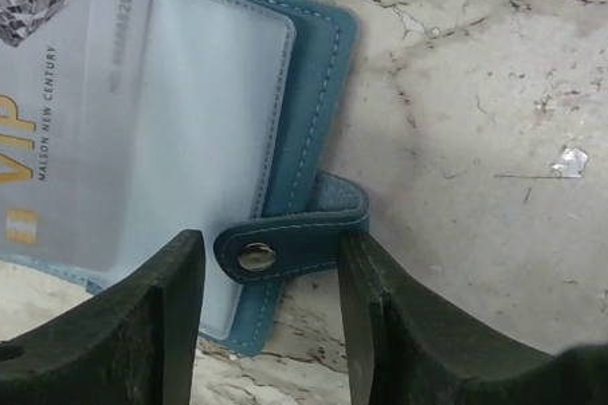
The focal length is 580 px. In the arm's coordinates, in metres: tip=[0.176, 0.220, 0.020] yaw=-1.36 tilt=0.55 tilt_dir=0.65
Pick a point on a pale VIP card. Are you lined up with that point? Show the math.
Pale VIP card: pixel (28, 23)
Where the gripper would land: (272, 243)
Gap right in the picture ≈ -0.060 m
Gap up in the picture ≈ 0.054 m
Picture right, in the arm's axes = (cos(yaw), sin(yaw)) = (cos(-1.36), sin(-1.36)) = (0.209, -0.978)
Picture up, in the arm's axes = (-sin(yaw), cos(yaw)) = (0.978, 0.209)
Move = gap right × picture right + gap up × picture up = -0.060 × (0.209, -0.978) + 0.054 × (0.978, 0.209) = (0.040, 0.070) m
Target = tip + move = (0.176, 0.220) + (0.040, 0.070) = (0.216, 0.290) m
Length of the move = √(0.040² + 0.070²) = 0.081 m
Lined up (within 0.02 m)? 0.081 ≥ 0.02, so no
